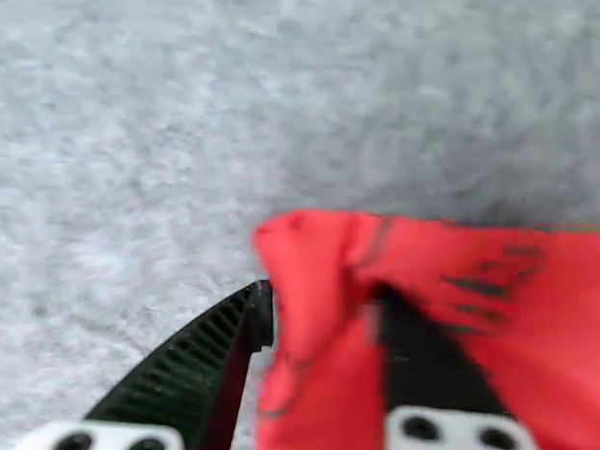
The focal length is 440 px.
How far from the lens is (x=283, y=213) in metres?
0.121

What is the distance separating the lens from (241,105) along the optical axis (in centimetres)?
11.0

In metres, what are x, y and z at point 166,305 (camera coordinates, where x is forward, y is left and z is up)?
(0.130, 0.039, -0.024)

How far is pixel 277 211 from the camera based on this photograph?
121 mm

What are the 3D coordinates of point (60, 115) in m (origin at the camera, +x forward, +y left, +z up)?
(0.109, 0.059, 0.027)

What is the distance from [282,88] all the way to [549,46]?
0.214ft

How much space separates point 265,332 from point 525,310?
7.0cm

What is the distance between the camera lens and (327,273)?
113mm

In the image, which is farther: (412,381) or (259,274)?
(259,274)

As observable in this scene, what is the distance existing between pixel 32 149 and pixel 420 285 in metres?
0.106

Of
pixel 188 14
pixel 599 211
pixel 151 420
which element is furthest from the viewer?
pixel 599 211

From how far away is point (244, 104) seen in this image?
0.361ft

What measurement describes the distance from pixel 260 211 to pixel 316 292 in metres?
0.027

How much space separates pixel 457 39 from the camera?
4.20 inches

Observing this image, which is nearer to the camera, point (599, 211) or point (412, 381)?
point (412, 381)

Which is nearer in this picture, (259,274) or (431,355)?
(431,355)

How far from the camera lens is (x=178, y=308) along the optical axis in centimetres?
13.0

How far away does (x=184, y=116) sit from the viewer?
0.362 feet

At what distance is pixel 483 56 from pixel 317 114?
0.042 m

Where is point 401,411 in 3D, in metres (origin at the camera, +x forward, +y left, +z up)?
(0.078, -0.018, -0.032)

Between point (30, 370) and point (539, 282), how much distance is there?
0.151 metres

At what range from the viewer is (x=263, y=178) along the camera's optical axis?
4.61 inches

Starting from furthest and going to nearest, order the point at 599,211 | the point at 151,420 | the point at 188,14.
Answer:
1. the point at 599,211
2. the point at 188,14
3. the point at 151,420
